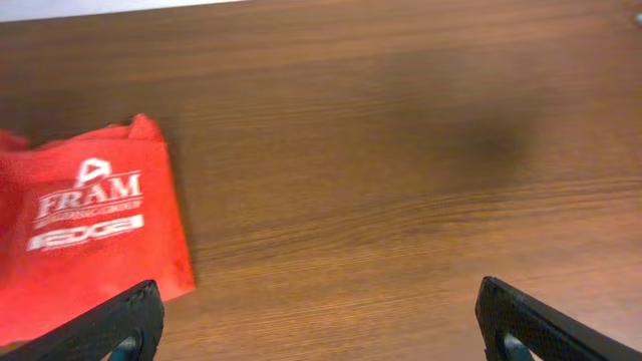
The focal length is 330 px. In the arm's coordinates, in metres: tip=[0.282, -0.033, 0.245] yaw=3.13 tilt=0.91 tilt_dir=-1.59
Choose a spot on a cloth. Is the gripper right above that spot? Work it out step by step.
Cloth: pixel (92, 239)
Spot straight below the gripper: (317, 326)
Error right in the image ≈ -0.226 m
Error up in the image ≈ 0.076 m
Image right, in the arm's axes = (cos(yaw), sin(yaw)) = (cos(3.13), sin(3.13)) = (-1.000, 0.012)
Image up, in the arm's axes = (-sin(yaw), cos(yaw)) = (-0.012, -1.000)
Move = error right × image right + error up × image up = -0.226 × (-1.000, 0.012) + 0.076 × (-0.012, -1.000) = (0.225, -0.079) m
Target = tip + move = (0.282, -0.033) + (0.225, -0.079) = (0.507, -0.112) m
Length of the move = √(0.225² + (-0.079)²) = 0.238 m
Lined up (within 0.02 m)? 0.238 ≥ 0.02, so no
